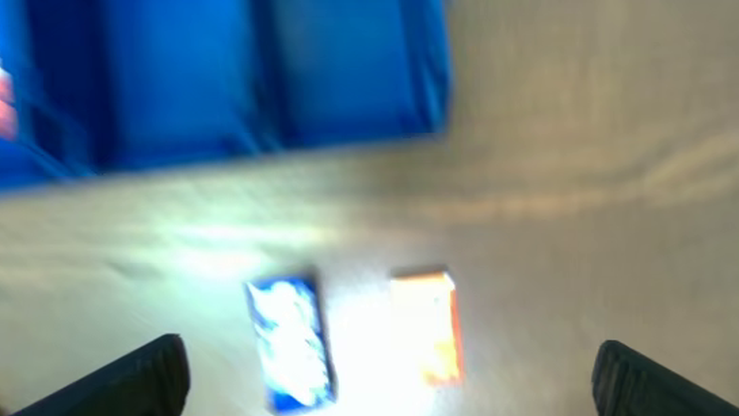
Q: How far into the scene is the tray at pixel x=202, y=54, counting from the camera? A rough figure will do.
A: 27cm
Q: Let me check the distance from the tray at pixel x=202, y=54 to the blue packet at pixel x=289, y=343. A rough figure will do.
A: 19cm
Q: Depth to the blue packet at pixel x=289, y=343, please. A rough figure will do.
A: 27cm
Q: How far away from the viewer does pixel x=178, y=107 sit? A rough figure will do.
A: 27cm
